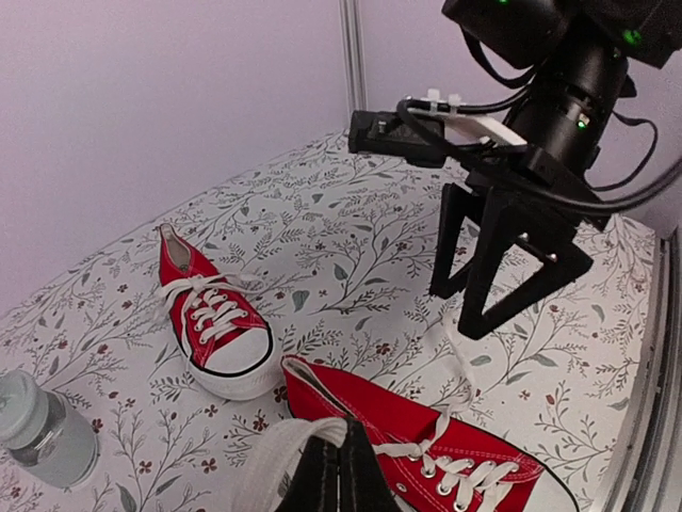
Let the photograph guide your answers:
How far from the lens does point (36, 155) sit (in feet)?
1.295

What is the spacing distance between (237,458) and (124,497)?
0.369ft

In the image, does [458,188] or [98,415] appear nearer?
[458,188]

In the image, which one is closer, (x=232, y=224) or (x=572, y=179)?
(x=572, y=179)

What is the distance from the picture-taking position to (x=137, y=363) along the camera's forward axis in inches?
13.44

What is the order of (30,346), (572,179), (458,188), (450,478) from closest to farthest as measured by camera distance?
(572,179) < (450,478) < (458,188) < (30,346)

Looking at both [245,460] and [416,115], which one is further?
[245,460]

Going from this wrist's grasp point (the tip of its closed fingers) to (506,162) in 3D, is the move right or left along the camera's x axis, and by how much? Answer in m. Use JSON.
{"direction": "right", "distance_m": 0.084}

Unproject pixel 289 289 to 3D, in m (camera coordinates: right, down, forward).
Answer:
(-0.056, 0.045, 0.416)

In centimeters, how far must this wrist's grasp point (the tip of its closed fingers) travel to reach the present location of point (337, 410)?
14.4

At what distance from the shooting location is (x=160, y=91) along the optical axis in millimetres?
506

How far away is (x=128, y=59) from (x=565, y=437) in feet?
2.347

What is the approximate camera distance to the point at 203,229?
21.18 inches

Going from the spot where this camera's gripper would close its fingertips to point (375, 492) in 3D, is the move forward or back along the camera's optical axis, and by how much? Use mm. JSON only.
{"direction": "back", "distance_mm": 33}

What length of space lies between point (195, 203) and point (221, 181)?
78mm

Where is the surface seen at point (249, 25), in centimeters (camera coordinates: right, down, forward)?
(-16.1, -41.3, 56.5)

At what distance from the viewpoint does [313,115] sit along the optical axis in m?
0.767

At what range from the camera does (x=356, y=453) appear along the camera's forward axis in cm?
7.4

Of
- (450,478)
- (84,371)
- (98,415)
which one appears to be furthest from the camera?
(84,371)

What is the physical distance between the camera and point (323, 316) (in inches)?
14.96

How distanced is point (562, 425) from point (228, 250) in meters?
0.446

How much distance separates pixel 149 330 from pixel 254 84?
48.2 cm

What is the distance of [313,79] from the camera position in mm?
726

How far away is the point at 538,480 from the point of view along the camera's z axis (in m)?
0.184

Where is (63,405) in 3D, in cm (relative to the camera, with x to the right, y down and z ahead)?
(-23.7, 13.3, 23.2)

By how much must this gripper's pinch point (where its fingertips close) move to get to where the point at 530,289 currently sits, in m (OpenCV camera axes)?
(0.104, -0.031, 0.085)

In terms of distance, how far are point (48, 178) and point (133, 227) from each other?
178mm
